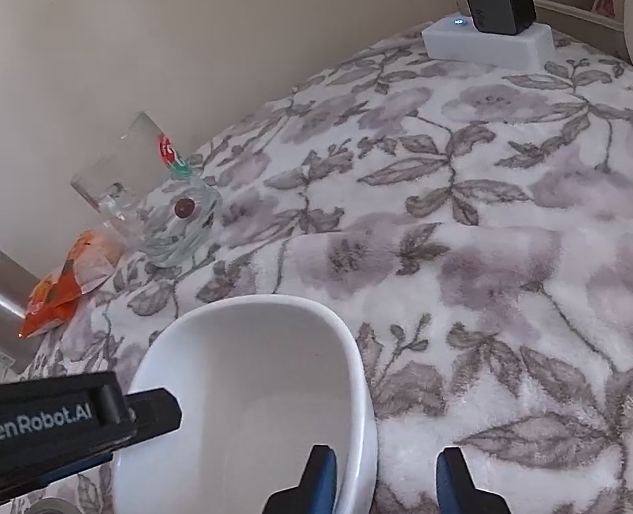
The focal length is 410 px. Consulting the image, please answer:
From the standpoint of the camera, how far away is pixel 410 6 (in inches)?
17.33

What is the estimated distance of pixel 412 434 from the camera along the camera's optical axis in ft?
0.50

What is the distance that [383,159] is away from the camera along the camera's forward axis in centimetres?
27.7

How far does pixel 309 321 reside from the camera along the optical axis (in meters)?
0.15

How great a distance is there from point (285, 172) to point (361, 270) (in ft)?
0.45

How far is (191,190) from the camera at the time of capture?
321mm

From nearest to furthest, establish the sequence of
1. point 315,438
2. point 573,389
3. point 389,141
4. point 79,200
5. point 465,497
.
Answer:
point 465,497, point 573,389, point 315,438, point 389,141, point 79,200

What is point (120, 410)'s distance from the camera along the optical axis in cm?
9.5

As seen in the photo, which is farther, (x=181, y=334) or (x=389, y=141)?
(x=389, y=141)

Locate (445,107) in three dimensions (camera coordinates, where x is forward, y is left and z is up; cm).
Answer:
(28.8, -9.1, 11.7)

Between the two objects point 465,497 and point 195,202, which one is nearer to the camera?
point 465,497

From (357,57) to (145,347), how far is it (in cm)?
36.7

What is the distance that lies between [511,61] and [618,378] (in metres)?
0.27

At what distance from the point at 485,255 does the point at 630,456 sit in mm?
114

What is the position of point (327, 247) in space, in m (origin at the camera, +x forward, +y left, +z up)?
(0.237, -0.006, 0.005)

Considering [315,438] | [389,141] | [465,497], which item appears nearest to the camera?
[465,497]

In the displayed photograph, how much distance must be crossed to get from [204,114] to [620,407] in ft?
1.66

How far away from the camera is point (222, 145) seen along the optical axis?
17.49 inches

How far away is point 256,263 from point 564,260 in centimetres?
17.9

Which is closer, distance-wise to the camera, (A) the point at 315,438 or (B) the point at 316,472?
(B) the point at 316,472

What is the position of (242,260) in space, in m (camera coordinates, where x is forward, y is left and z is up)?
(0.273, 0.049, -0.001)

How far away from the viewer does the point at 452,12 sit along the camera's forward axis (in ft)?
1.46

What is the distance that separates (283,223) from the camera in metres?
0.29
